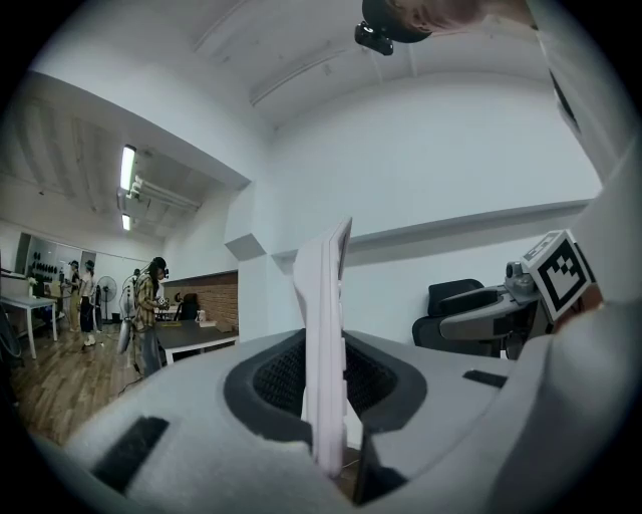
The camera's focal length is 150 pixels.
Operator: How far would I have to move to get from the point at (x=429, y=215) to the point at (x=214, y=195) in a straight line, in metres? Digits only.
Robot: 2.954
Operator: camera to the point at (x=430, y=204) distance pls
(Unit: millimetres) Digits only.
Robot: 681
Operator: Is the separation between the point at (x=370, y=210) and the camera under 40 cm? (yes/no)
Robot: No
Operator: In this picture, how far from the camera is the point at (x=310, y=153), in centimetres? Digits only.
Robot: 116.9
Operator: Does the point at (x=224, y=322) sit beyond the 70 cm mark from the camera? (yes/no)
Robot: Yes
